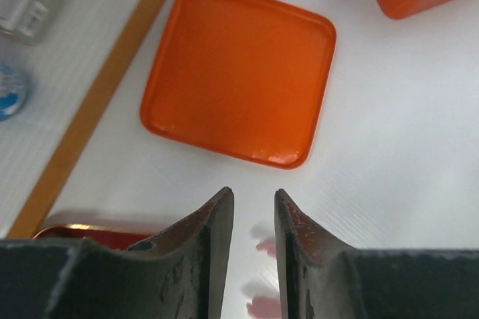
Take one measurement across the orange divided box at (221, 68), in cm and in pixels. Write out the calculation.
Real span ≈ 19.3 cm
Edge pixels: (157, 51), (323, 97)
Apparent span = sqrt((323 - 157)^2 + (97 - 51)^2) = 172 px
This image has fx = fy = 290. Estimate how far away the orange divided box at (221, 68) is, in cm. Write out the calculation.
Distance = focal length * real span / apparent span = 290 * 19.3 / 172 = 32.5 cm
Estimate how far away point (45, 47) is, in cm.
30.5
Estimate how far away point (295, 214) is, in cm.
10.6
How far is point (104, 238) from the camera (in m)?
0.292
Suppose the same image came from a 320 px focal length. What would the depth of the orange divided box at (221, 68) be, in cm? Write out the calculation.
Distance = focal length * real span / apparent span = 320 * 19.3 / 172 = 35.9 cm
